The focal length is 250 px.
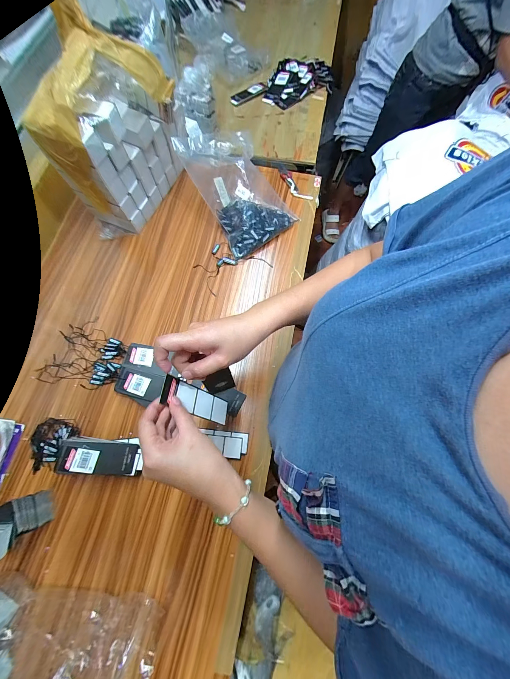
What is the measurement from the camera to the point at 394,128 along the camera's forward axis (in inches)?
42.87

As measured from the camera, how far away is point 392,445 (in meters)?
0.152

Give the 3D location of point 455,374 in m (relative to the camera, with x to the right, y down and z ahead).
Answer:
(0.110, 0.019, 0.137)

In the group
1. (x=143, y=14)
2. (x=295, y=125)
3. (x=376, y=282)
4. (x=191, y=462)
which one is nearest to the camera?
(x=376, y=282)

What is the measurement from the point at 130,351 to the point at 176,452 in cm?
30.8

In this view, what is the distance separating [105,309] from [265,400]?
1.340 ft

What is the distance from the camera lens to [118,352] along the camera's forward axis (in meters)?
0.521

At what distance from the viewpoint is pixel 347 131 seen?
1.433 m

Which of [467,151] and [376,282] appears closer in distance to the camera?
[376,282]

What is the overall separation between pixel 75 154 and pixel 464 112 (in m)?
1.278

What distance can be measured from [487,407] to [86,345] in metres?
0.622

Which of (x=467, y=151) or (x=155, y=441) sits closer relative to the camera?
(x=155, y=441)

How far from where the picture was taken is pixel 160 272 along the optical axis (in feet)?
1.925

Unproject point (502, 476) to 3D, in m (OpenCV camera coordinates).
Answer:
(0.112, 0.062, 0.113)

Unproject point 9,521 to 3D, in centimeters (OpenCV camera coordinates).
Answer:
(-37.4, 27.9, 38.0)

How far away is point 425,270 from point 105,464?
0.514 metres

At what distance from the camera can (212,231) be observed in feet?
2.014

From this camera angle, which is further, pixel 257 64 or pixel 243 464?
pixel 257 64

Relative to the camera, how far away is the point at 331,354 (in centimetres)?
21.1

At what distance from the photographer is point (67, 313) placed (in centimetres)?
55.0

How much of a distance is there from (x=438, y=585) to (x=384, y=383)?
0.335ft

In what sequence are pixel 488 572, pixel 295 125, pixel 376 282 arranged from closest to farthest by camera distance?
pixel 488 572 → pixel 376 282 → pixel 295 125

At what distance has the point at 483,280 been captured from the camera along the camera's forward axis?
0.140 meters
